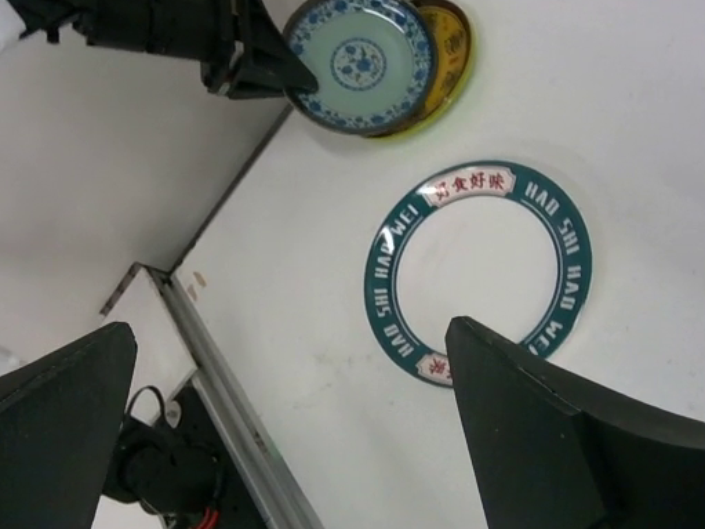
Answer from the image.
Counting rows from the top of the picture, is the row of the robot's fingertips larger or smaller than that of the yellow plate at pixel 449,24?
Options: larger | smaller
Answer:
larger
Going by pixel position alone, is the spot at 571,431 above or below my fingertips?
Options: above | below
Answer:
below
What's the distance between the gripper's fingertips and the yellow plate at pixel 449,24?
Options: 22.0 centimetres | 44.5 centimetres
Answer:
44.5 centimetres
